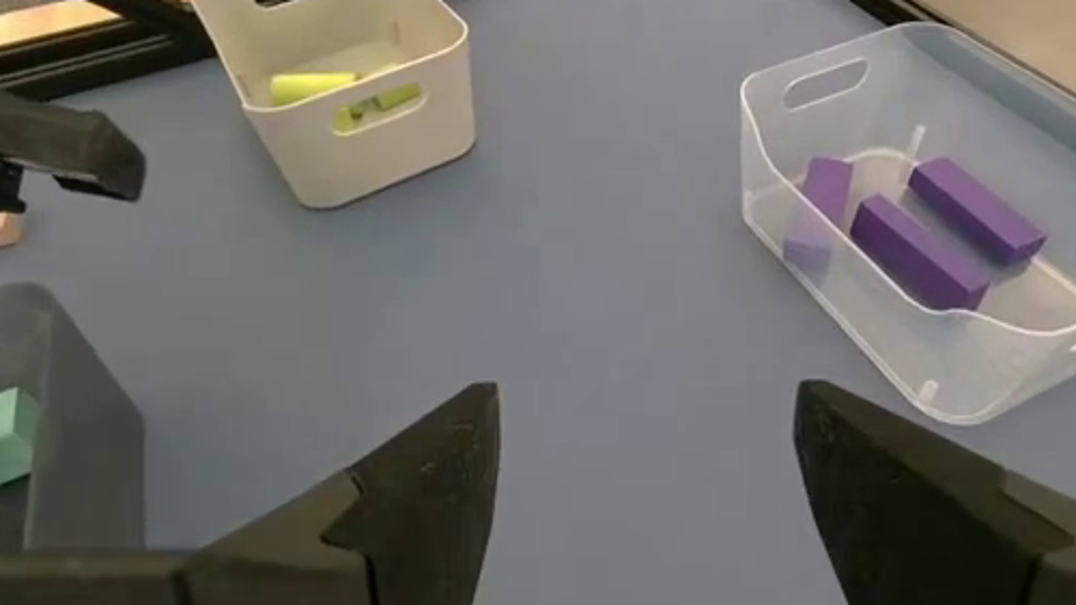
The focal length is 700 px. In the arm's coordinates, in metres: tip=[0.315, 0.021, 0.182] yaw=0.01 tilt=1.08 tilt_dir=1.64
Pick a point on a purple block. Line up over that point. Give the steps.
Purple block: pixel (969, 207)
Going straight down, the gripper lands: below the image
Offset right in the image: about 0.182 m
Offset up in the image: about 0.220 m
Image right, in the arm's axes = (cos(yaw), sin(yaw)) = (cos(0.01), sin(0.01)) = (1.000, 0.010)
Image up, in the arm's axes = (-sin(yaw), cos(yaw)) = (-0.010, 1.000)
Move = offset right * image right + offset up * image up = 0.182 * (1.000, 0.010) + 0.220 * (-0.010, 1.000) = (0.180, 0.222) m
Target = tip + move = (0.315, 0.021) + (0.180, 0.222) = (0.495, 0.243) m
Distance to move = sqrt(0.180^2 + 0.222^2) = 0.286 m
Lined up before the move (within 0.02 m)? 0.286 >= 0.02, so no
